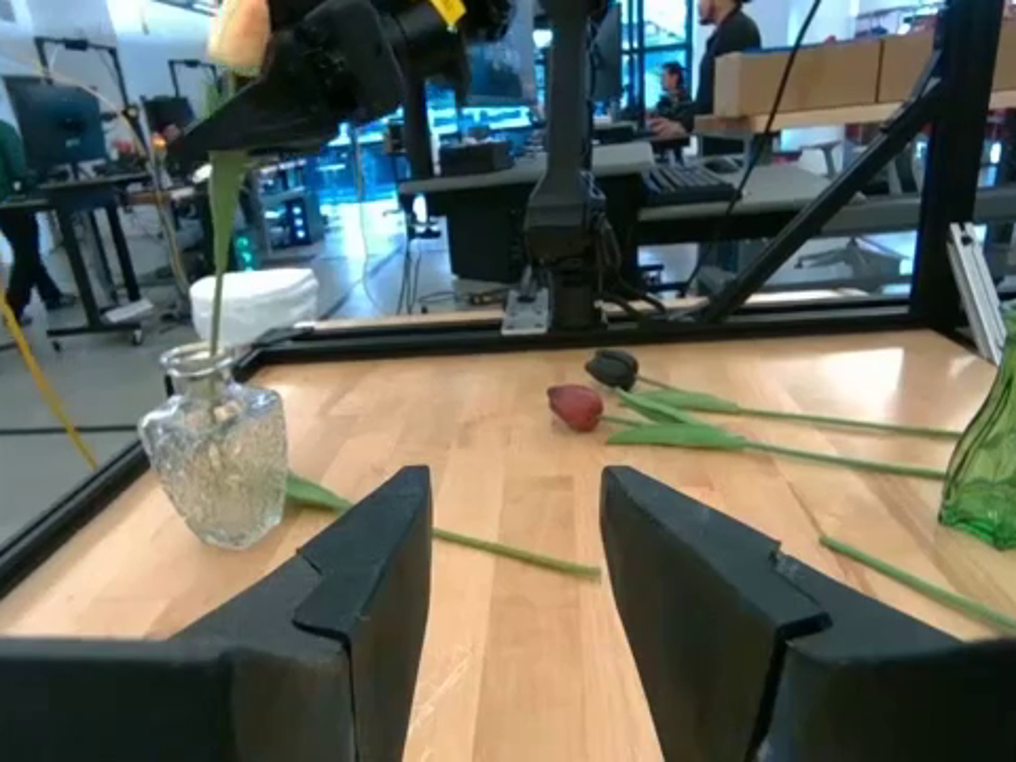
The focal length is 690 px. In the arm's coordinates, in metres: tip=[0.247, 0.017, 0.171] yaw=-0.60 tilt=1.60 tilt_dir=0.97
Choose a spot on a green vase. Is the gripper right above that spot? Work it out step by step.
Green vase: pixel (1012, 468)
Where the gripper would land: below the picture
Offset right in the picture ≈ 0.273 m
Offset up in the picture ≈ 0.239 m
Picture right, in the arm's axes = (cos(yaw), sin(yaw)) = (cos(-0.60), sin(-0.60)) = (0.825, -0.565)
Picture up, in the arm's axes = (-sin(yaw), cos(yaw)) = (0.565, 0.825)
Move = offset right × picture right + offset up × picture up = 0.273 × (0.825, -0.565) + 0.239 × (0.565, 0.825) = (0.360, 0.043) m
Target = tip + move = (0.247, 0.017) + (0.360, 0.043) = (0.607, 0.060) m
Length of the move = √(0.360² + 0.043²) = 0.363 m
Lined up (within 0.02 m)? 0.363 ≥ 0.02, so no
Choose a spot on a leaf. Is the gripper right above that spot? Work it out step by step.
Leaf: pixel (678, 434)
Where the gripper would land: below the picture
Offset right in the picture ≈ 0.135 m
Offset up in the picture ≈ 0.388 m
Picture right, in the arm's axes = (cos(yaw), sin(yaw)) = (cos(-0.60), sin(-0.60)) = (0.825, -0.565)
Picture up, in the arm's axes = (-sin(yaw), cos(yaw)) = (0.565, 0.825)
Move = offset right × picture right + offset up × picture up = 0.135 × (0.825, -0.565) + 0.388 × (0.565, 0.825) = (0.331, 0.244) m
Target = tip + move = (0.247, 0.017) + (0.331, 0.244) = (0.578, 0.261) m
Length of the move = √(0.331² + 0.244²) = 0.411 m
Lined up (within 0.02 m)? 0.411 ≥ 0.02, so no
